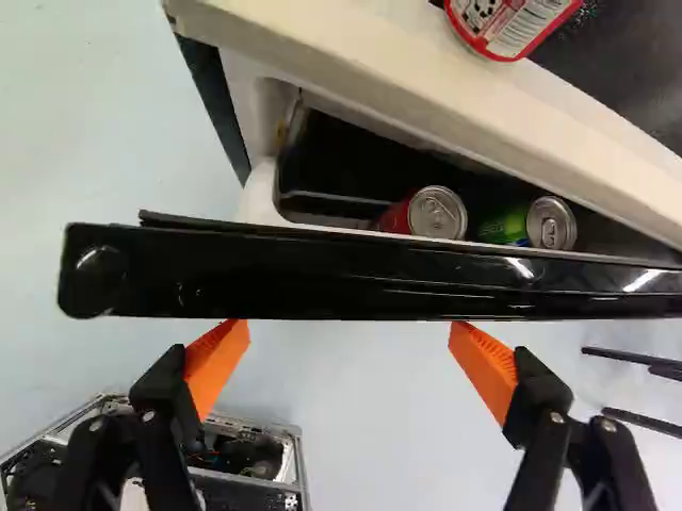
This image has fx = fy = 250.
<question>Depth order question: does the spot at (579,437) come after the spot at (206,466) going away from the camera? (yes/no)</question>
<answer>No.</answer>
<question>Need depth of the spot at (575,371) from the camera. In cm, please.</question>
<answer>118.4</answer>
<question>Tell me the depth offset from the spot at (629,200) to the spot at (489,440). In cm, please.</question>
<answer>87.6</answer>
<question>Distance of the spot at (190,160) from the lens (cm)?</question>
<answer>83.2</answer>
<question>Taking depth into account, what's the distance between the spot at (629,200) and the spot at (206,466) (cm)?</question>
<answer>94.7</answer>
